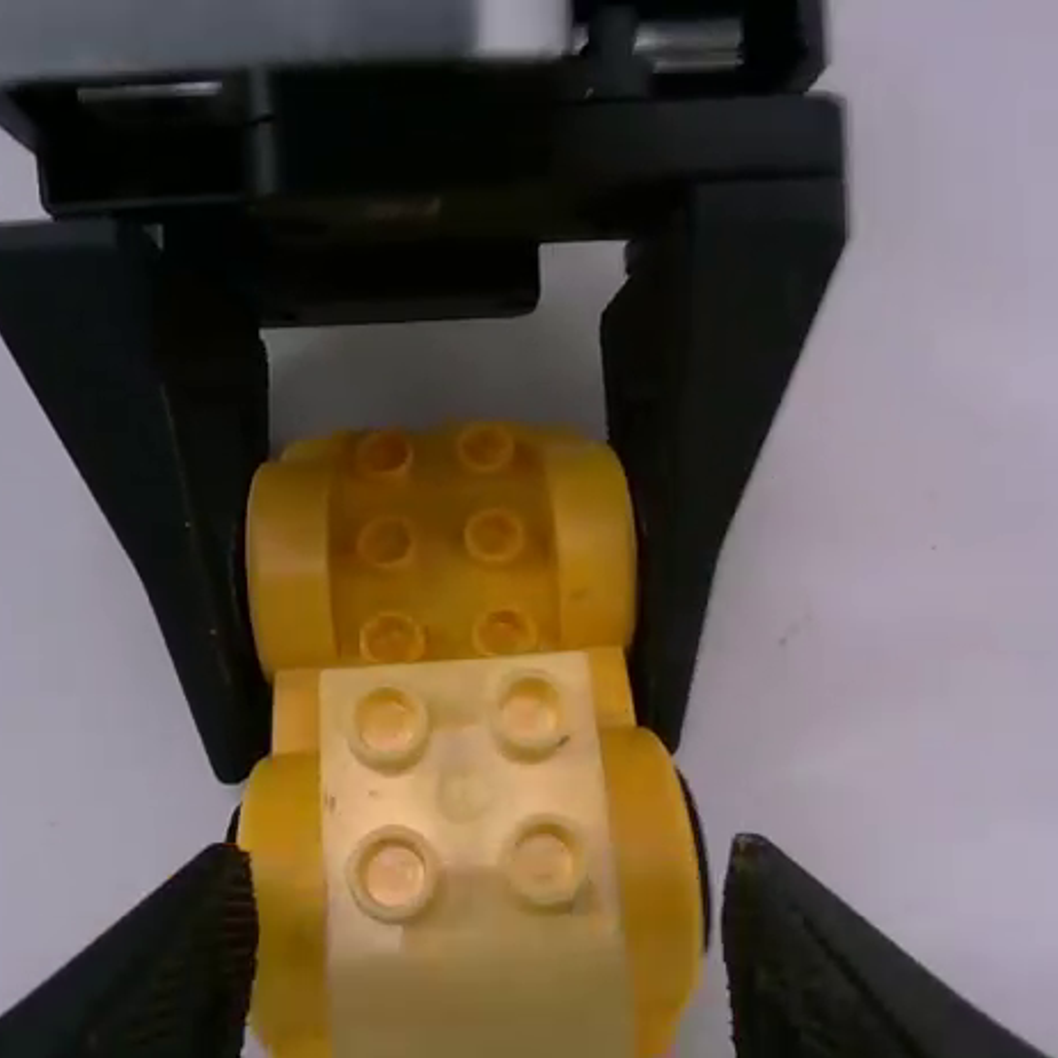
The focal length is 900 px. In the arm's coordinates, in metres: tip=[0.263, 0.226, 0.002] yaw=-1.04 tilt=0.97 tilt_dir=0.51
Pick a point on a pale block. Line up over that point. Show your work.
Pale block: at (472, 914)
Spot straight below the gripper: (487, 894)
Offset right in the image ~ -0.001 m
Offset up in the image ~ -0.002 m
Image right, in the arm's axes = (cos(yaw), sin(yaw)) = (cos(-1.04), sin(-1.04)) = (0.506, -0.862)
Image up, in the arm's axes = (-sin(yaw), cos(yaw)) = (0.862, 0.506)
Move = offset right * image right + offset up * image up = -0.001 * (0.506, -0.862) + (-0.002) * (0.862, 0.506) = (-0.002, 0.000) m
Target = tip + move = (0.263, 0.226) + (-0.002, 0.000) = (0.261, 0.226) m
Length of the move = sqrt((-0.002)**2 + 0.000**2) = 0.002 m
Already lined up (within 0.02 m)? 0.002 < 0.02, so yes
